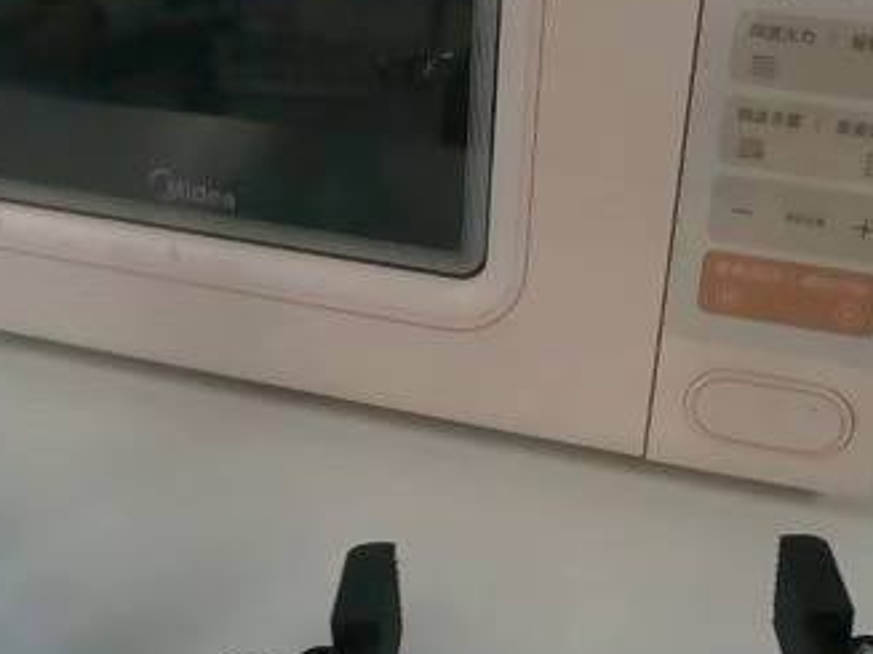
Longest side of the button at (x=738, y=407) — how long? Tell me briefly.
My estimate is 57 mm.
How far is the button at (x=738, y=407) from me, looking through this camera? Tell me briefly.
Looks like 364 mm.
